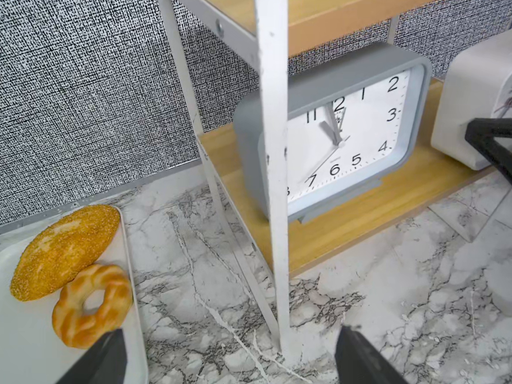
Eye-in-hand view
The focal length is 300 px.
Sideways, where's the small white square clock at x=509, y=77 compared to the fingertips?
Close to 18.8 cm right.

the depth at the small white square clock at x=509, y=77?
Close to 19.6 cm.

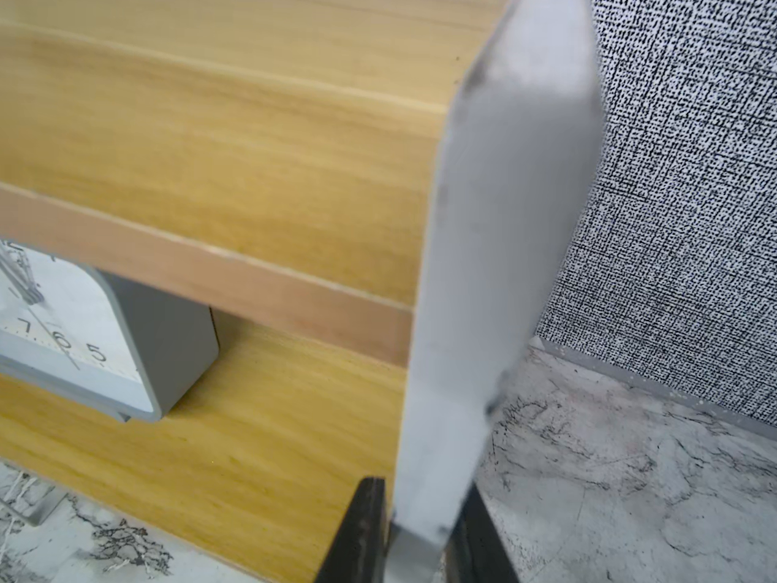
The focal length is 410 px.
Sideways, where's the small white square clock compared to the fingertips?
Close to 16.5 cm left.

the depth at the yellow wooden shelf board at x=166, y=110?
Close to 9.9 cm.

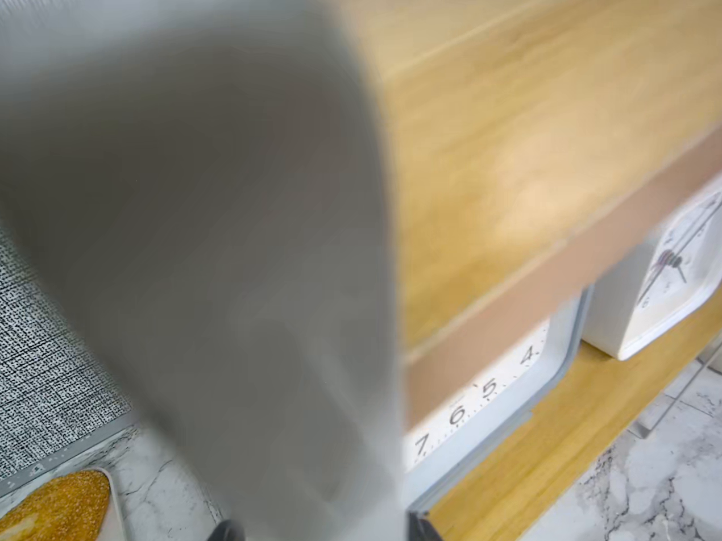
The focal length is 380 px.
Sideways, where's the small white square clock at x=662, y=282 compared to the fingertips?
Close to 16.5 cm right.

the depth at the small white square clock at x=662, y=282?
Close to 18.2 cm.

